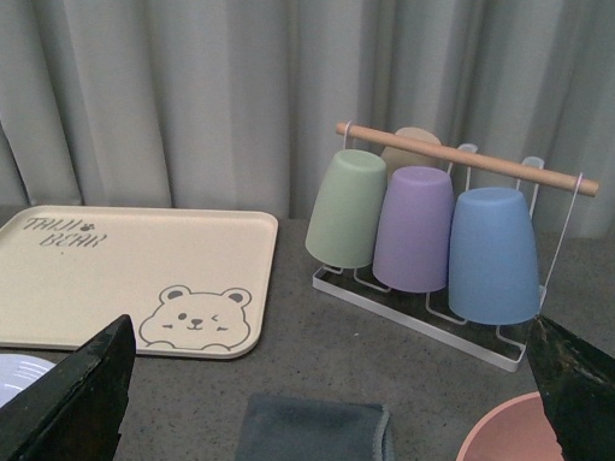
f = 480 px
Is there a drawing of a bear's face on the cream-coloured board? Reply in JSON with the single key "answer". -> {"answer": "yes"}
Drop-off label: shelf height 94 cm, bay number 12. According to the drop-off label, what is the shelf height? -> 94 cm
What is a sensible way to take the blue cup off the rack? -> Grip it gently around its sides and lift it clear of its prong without knocking the neighbouring cup.
How far does the camera sit from point [47, 41], in mm? -> It's 592 mm away.
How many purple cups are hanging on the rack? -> There is one purple cup on the rack.
